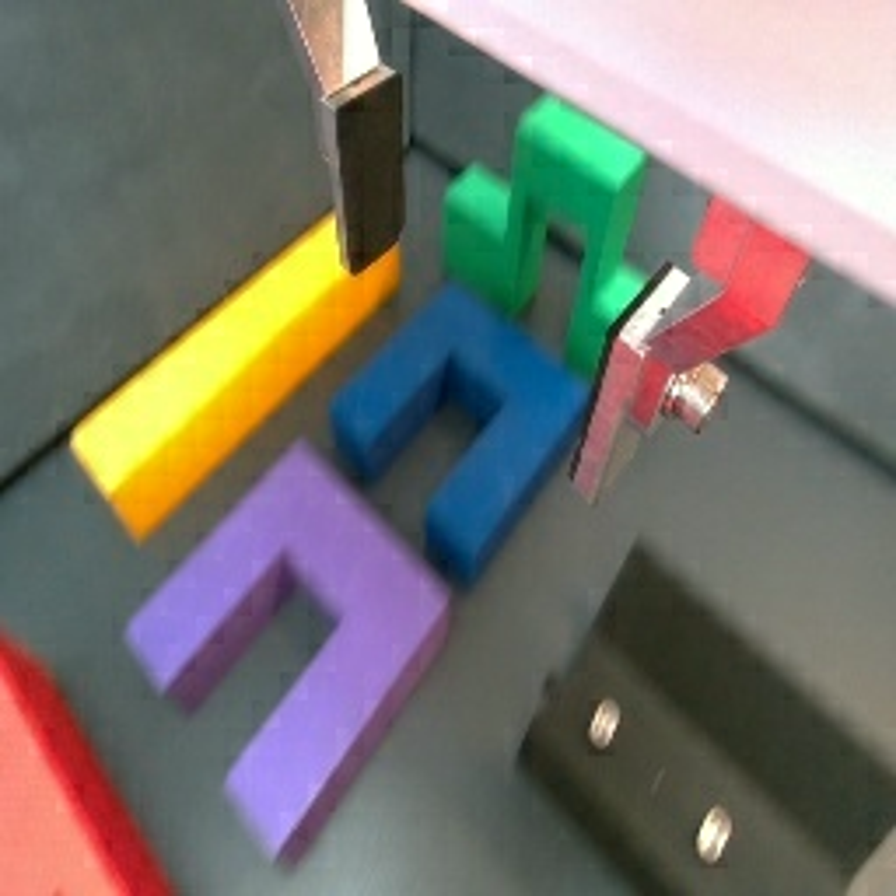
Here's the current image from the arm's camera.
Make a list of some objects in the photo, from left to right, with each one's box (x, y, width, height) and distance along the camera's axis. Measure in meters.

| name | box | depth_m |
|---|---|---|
| red block | [0, 634, 175, 262] | 0.176 |
| yellow rectangular block | [70, 217, 329, 322] | 0.266 |
| purple U-shaped block | [126, 444, 322, 417] | 0.255 |
| blue U-shaped block | [332, 284, 256, 300] | 0.286 |
| green block | [444, 98, 204, 280] | 0.272 |
| black metal bracket | [522, 546, 374, 350] | 0.235 |

